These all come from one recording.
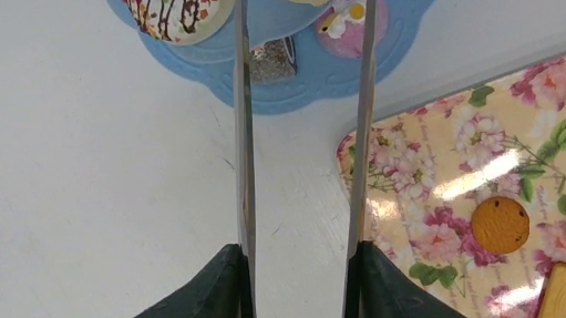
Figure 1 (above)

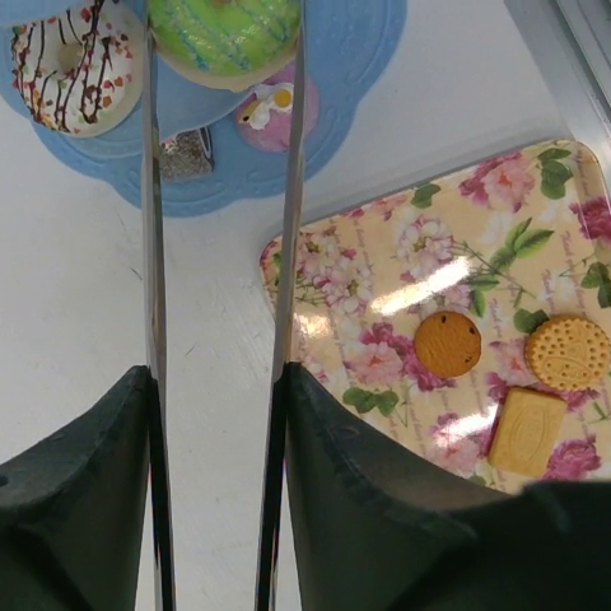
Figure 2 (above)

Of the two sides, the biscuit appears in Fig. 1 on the right.
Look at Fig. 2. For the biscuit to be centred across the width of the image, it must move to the left.
